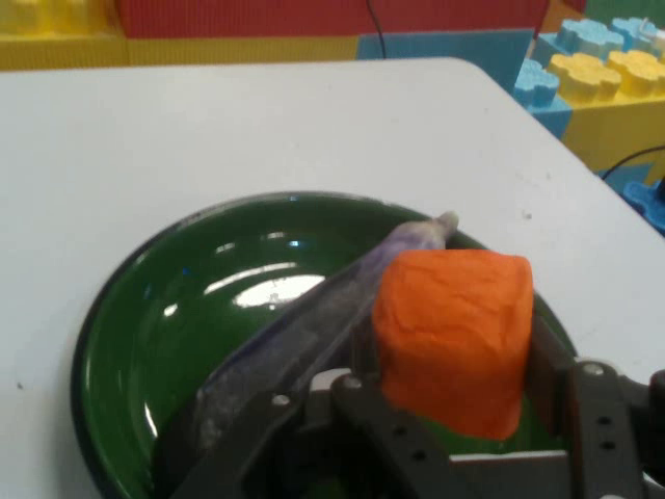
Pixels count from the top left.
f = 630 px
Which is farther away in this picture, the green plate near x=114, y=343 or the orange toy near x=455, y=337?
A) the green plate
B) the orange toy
A

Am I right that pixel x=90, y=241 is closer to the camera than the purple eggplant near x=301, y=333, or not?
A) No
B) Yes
A

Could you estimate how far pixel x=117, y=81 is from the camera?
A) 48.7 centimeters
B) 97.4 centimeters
A

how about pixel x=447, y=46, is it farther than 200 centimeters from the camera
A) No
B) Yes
A

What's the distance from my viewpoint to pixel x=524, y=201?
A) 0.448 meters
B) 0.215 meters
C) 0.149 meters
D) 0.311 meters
A

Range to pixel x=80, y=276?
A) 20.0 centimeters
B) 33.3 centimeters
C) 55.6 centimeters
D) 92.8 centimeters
B

